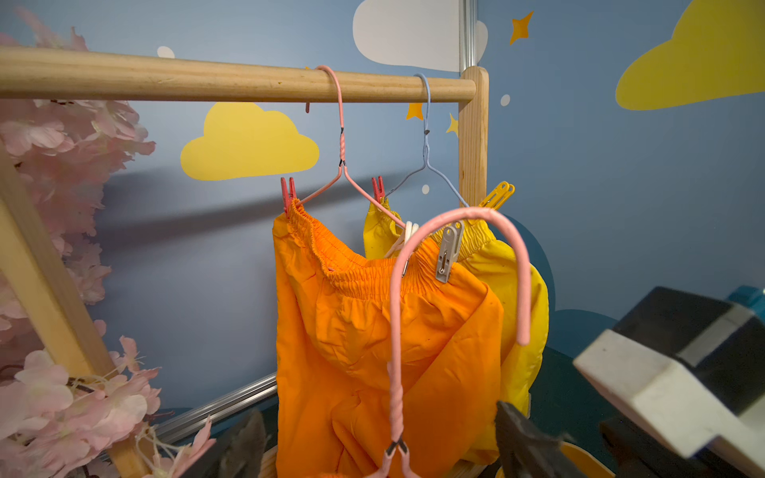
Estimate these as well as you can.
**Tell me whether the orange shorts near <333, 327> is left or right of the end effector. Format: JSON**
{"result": "left"}

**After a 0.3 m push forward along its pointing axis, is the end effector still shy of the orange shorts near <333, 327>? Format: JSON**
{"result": false}

